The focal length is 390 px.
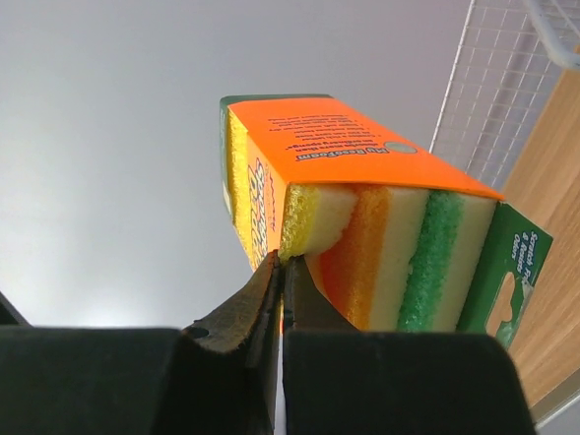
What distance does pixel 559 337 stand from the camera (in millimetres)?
190

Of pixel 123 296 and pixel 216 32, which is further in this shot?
pixel 123 296

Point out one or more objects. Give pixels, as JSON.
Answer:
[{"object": "board", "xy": [557, 227]}]

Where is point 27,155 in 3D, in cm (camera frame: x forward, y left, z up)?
(49.7, 33.6, 8.0)

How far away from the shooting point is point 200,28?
371mm

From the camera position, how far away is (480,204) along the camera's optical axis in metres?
0.126

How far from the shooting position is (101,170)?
49.9cm

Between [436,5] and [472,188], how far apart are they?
0.261 metres

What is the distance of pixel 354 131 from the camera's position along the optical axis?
183 millimetres

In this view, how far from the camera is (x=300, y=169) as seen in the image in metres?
0.132

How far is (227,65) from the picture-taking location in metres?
0.390

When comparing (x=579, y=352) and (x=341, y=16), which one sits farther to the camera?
(x=341, y=16)

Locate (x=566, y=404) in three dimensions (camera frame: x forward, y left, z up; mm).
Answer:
(184, -135, -92)

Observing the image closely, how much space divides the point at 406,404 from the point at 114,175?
531 mm

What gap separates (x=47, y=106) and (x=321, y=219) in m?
0.449

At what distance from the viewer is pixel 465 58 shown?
0.287 meters

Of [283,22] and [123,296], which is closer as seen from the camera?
[283,22]

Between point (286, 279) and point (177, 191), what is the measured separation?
0.411 m
